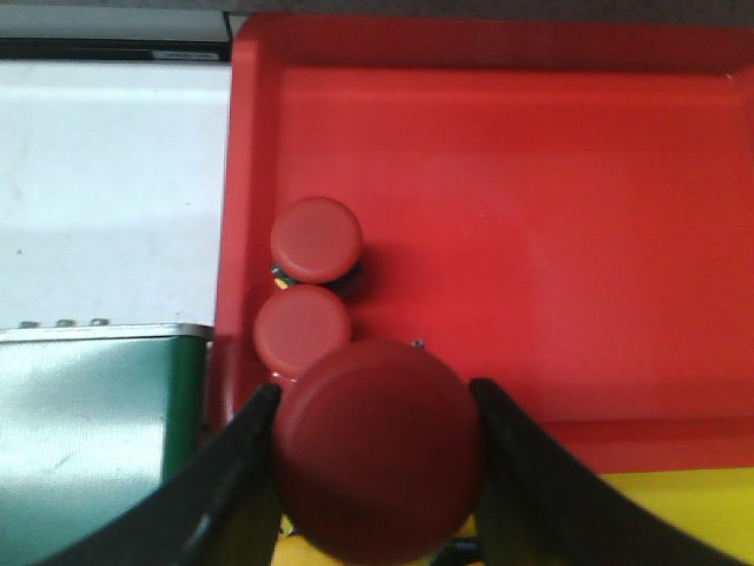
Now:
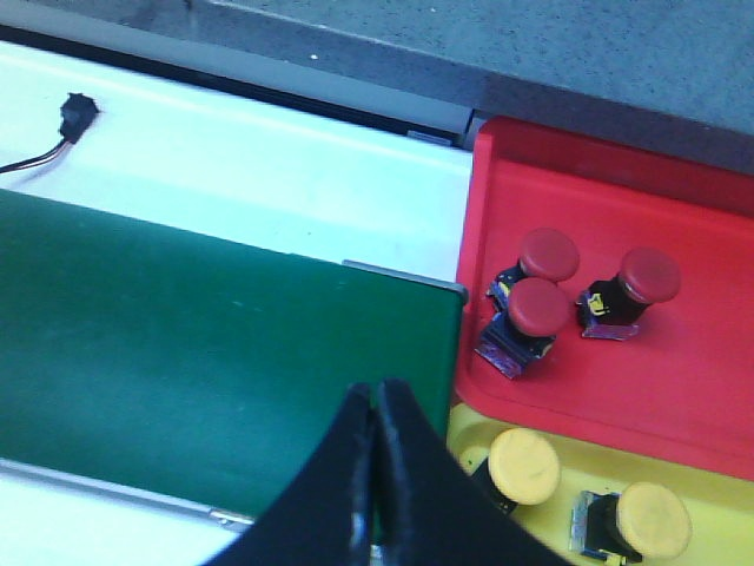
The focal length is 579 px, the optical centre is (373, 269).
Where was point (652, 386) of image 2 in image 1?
[515, 353]
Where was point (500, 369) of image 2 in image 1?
hidden
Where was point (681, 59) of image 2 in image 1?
out of view
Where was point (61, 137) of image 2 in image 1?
out of view
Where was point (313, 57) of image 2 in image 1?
out of view
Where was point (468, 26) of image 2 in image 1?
out of view
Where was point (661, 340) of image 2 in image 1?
[524, 285]
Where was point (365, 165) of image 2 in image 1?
[93, 123]
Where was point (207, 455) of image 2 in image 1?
out of view
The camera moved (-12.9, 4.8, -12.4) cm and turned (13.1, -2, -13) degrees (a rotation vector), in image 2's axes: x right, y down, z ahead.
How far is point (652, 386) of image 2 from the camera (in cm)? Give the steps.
Match in image 1: (515, 353)
Lens distortion: small
With the camera's turn undone = (515, 353) rotated by (-13.1, 2, 13) degrees = (507, 531)
Parallax in x = 507 − 652 = -145 px
Pixels from centre = 507 − 373 = 134 px
Depth = (focal length × move right − pixels from centre × move ahead) ÷ parallax = (579 × (-12.9) − 134 × (-12.4)) ÷ (-145) = (-7469.1 − (-1661.6)) ÷ (-145) = -5807.5 ÷ (-145) = 40.1 cm
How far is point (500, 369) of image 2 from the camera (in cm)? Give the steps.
Match in image 1: hidden, so can't triangulate
Depth by eye ≈ 39.7 cm
